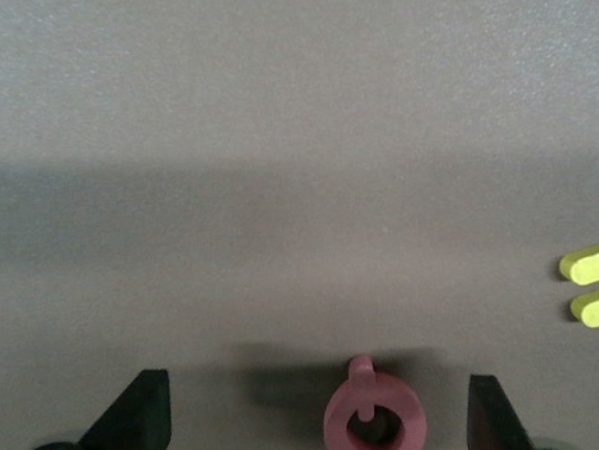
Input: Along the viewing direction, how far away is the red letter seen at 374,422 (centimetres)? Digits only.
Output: 17.4
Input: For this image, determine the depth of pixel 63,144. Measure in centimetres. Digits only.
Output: 16.8
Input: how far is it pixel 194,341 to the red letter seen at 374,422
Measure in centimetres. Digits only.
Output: 6.3
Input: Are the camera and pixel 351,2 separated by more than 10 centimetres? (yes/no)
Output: yes
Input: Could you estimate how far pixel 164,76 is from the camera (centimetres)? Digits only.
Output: 16.2
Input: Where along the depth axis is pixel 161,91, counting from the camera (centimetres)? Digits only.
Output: 16.3
